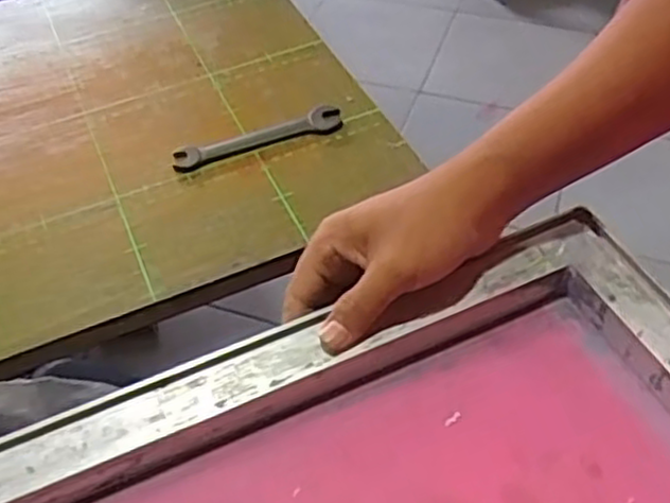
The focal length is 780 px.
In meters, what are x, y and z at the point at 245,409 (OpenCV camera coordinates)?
(-0.046, 0.079, 0.396)

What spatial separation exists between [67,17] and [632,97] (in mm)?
496

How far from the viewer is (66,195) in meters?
0.53

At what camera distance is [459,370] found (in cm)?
42.7

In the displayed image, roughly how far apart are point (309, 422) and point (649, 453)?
0.556 ft

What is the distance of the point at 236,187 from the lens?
1.742 feet

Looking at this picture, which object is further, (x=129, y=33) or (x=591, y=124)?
(x=129, y=33)

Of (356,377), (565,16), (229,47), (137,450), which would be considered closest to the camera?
(137,450)

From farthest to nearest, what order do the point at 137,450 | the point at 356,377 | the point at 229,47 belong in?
the point at 229,47 → the point at 356,377 → the point at 137,450

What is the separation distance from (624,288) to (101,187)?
34.1 centimetres

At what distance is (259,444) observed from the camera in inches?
15.89

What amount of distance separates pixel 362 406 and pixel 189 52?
352mm

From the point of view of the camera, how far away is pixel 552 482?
0.39m

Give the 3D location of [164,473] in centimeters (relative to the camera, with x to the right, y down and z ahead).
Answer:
(-8.6, 11.1, 39.4)

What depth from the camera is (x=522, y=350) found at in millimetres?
435

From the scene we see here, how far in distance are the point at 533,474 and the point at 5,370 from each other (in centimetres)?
29.8

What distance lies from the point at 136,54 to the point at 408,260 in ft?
1.15

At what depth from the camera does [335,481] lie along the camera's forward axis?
390 mm

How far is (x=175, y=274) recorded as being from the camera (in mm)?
480

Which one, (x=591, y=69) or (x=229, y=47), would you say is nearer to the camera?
(x=591, y=69)

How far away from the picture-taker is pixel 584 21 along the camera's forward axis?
2.17 m

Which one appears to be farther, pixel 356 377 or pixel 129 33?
pixel 129 33

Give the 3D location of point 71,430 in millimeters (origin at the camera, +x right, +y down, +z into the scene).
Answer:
(-130, 88, 384)
